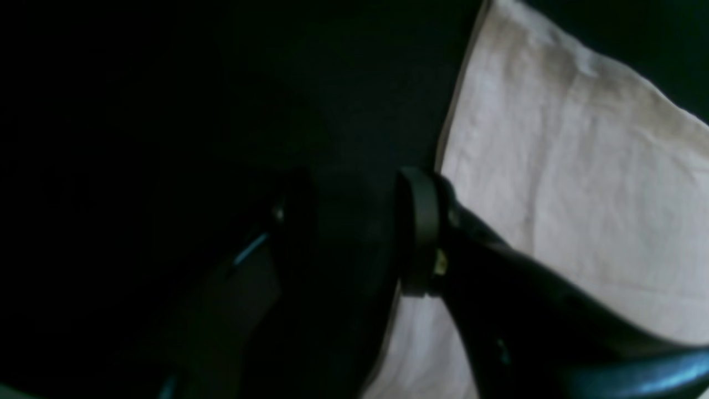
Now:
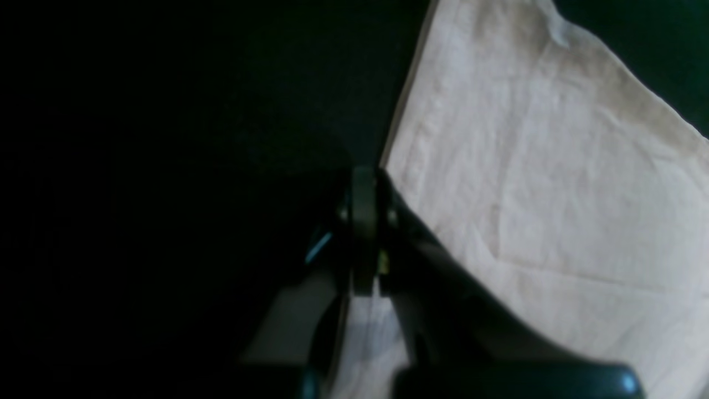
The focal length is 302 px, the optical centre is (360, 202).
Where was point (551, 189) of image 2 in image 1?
[586, 203]
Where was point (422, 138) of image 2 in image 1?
[464, 163]
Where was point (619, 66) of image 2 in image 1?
[651, 89]
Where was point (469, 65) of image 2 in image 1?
[502, 100]
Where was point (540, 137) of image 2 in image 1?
[572, 157]
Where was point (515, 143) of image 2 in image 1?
[548, 163]
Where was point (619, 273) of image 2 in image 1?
[663, 283]
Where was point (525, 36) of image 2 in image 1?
[554, 70]
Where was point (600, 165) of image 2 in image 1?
[636, 180]
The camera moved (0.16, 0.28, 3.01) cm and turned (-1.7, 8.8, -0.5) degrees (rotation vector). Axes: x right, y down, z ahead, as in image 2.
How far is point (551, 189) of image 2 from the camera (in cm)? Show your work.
Same point in image 1: (586, 203)
Lens distortion: small
Corrected for the turn = (586, 203) rotated by (1.7, -8.8, 0.5) degrees = (521, 196)
Disparity in x = 521 - 551 = -30 px
Pixels from centre = 521 - 360 = 161 px
Depth = (focal length · move right - pixels from centre · move ahead) / disparity = (302 · 0.16 - 161 · 3.01) / (-30) = (48.32 - 484.61) / (-30) = -436.29 / (-30) = 14.5 cm
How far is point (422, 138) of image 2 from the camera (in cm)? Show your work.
Same point in image 1: (464, 163)
Lens distortion: small
Corrected for the turn = (464, 163) rotated by (1.7, -8.8, 0.5) degrees = (415, 156)
Disparity in y = 156 - 138 = 18 px
Pixels from centre = 156 - 202 = -46 px
Depth = (focal length · move down - pixels from centre · move ahead) / disparity = (302 · 0.28 - (-46) · 3.01) / 18 = (84.56 - (-138.46)) / 18 = 223.02 / 18 = 12.4 cm
